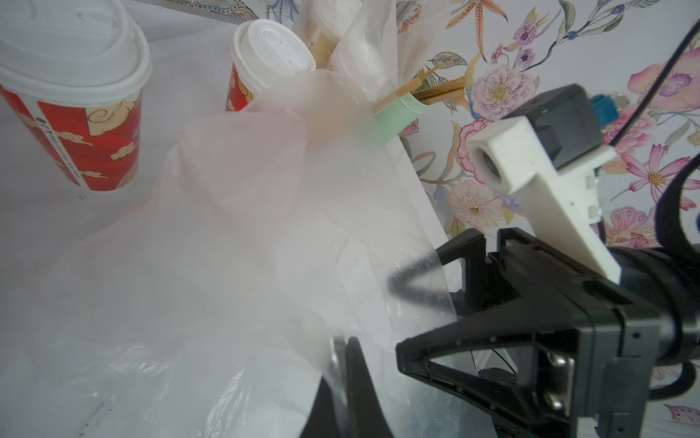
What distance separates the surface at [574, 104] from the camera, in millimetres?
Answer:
It's about 101mm away.
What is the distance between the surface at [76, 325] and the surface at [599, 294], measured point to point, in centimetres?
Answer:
38.5cm
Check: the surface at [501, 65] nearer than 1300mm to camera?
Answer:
yes
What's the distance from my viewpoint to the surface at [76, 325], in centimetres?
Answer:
Its depth is about 22.4cm.
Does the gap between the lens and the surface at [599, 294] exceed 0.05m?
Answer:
yes
